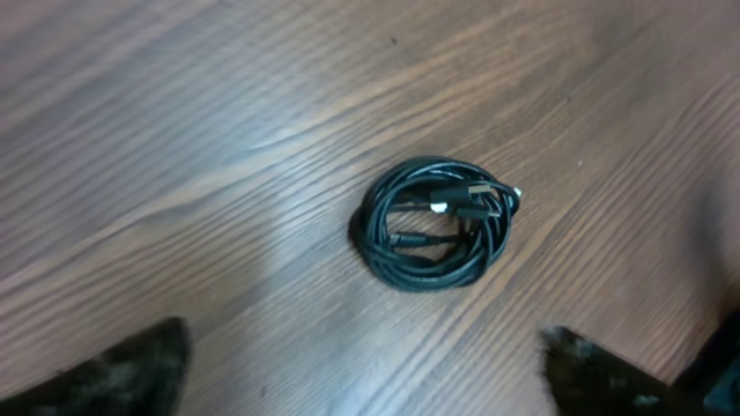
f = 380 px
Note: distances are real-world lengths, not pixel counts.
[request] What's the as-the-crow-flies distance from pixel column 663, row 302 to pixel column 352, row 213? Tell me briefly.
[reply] Close to 12.1 inches.
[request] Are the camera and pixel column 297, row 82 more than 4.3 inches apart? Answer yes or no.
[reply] yes
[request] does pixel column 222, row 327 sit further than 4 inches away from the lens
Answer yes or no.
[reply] yes
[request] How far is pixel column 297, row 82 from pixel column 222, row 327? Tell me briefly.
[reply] Around 6.3 inches, point to point.
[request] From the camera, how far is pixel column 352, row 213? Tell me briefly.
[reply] About 9.9 inches from the camera.
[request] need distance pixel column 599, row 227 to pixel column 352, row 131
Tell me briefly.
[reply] Close to 9.1 inches.
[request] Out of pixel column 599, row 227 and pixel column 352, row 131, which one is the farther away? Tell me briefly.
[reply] Pixel column 599, row 227, I'd say.
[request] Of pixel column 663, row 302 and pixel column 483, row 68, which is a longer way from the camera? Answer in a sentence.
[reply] I'd go with pixel column 663, row 302.
